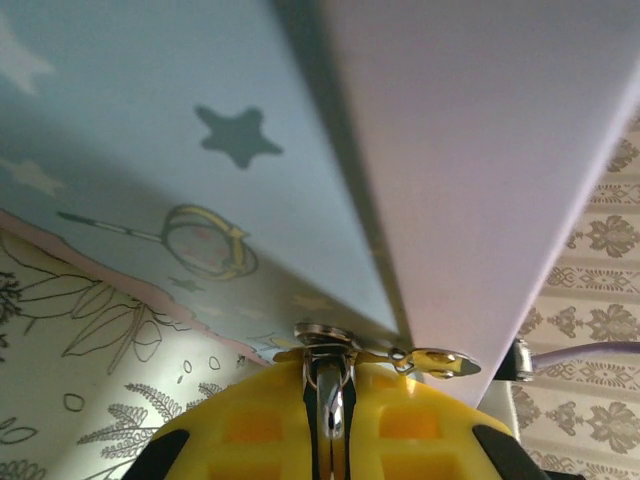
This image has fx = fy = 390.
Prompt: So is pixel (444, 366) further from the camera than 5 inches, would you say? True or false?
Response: False.

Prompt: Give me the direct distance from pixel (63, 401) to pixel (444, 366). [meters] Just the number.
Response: 0.077

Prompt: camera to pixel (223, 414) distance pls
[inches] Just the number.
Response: 2.7

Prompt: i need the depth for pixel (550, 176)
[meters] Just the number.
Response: 0.044

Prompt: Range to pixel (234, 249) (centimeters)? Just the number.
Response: 6.3

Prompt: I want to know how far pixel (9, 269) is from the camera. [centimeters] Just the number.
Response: 6.5

